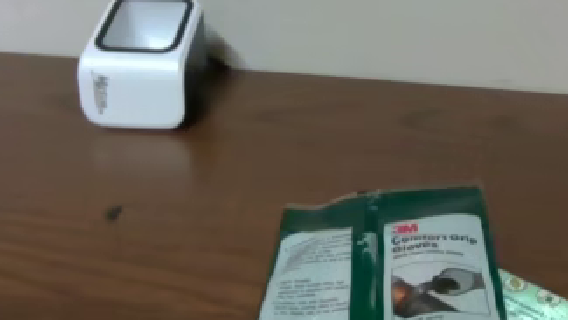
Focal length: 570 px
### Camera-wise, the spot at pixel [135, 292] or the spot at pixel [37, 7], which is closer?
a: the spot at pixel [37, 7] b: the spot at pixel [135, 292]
b

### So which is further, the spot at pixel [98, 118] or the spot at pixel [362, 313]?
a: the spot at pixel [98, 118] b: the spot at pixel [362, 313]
a

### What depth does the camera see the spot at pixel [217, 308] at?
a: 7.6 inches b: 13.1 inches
b

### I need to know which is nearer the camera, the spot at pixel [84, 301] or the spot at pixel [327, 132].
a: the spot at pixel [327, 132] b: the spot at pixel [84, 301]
b

